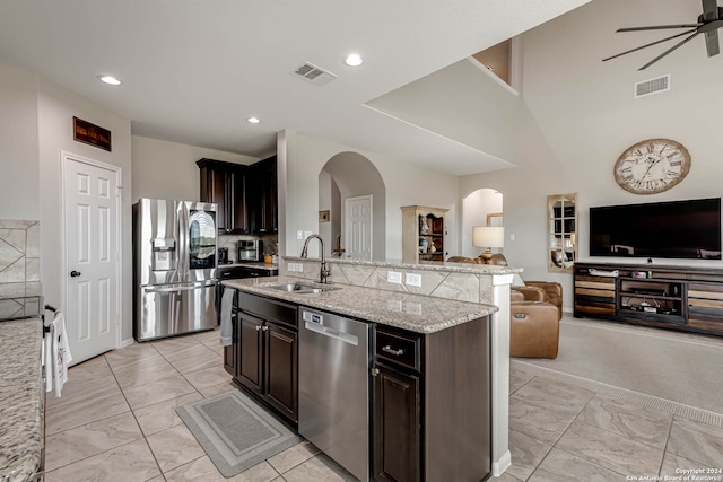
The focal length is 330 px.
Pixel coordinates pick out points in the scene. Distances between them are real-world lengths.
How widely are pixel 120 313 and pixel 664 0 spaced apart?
7.64m

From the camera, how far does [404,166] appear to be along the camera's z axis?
5785 mm

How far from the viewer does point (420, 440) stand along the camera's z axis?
4.54 feet

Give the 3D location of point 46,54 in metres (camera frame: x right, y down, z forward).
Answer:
(-2.32, -1.37, 2.44)

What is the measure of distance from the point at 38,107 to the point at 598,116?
22.4ft

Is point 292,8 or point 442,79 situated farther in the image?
point 442,79

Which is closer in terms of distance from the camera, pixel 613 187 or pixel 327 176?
pixel 613 187

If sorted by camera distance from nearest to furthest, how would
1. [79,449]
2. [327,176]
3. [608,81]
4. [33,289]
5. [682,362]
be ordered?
[79,449], [33,289], [682,362], [608,81], [327,176]

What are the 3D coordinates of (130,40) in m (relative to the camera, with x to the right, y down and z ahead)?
(-1.54, -1.34, 2.21)

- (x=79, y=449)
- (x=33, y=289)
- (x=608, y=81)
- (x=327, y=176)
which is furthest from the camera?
(x=327, y=176)

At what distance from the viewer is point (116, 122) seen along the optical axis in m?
3.63

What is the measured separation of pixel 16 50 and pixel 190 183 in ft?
8.36

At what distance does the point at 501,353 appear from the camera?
1.81 metres

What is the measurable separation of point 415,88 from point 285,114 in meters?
1.51

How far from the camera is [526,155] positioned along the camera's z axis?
599 cm

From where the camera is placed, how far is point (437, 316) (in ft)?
5.09

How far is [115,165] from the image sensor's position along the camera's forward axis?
3.66m

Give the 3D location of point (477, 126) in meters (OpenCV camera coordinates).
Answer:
(1.70, -1.68, 4.87)

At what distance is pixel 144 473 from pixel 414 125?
12.5 ft

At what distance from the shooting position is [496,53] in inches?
221

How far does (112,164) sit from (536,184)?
6.35m

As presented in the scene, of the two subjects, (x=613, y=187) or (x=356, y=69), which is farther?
(x=613, y=187)

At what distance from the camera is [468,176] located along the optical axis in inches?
271
